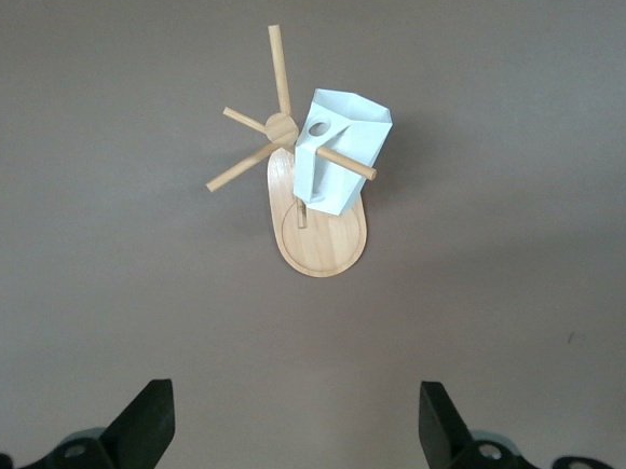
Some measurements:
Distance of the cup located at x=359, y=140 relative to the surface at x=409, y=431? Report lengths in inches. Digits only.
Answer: 20.3
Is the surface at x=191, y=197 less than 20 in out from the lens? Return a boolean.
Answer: false
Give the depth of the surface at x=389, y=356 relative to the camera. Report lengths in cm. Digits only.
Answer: 65.6
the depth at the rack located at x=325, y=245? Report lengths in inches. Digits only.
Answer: 25.0
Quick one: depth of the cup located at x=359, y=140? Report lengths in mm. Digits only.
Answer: 371
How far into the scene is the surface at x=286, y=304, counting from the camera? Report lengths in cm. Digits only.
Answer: 65.6
